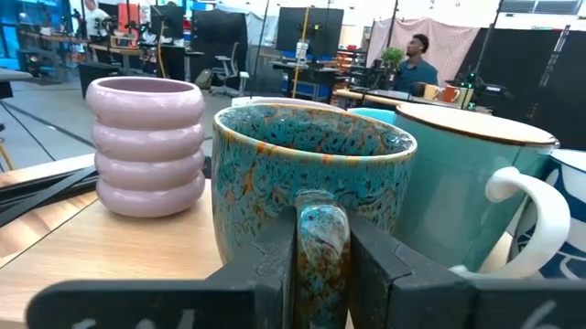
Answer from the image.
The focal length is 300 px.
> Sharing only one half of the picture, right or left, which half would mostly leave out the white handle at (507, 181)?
Left.
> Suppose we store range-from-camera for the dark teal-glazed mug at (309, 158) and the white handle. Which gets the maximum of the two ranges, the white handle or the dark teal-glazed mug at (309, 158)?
The white handle.
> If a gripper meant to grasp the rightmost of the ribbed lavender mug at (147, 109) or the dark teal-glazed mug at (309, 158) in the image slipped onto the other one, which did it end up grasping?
The ribbed lavender mug.
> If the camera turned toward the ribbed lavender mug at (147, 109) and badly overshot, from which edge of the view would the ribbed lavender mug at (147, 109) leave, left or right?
Right.
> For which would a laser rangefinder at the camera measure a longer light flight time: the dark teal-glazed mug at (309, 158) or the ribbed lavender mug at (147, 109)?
The ribbed lavender mug.
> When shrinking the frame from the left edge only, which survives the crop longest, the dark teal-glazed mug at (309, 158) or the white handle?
The white handle.
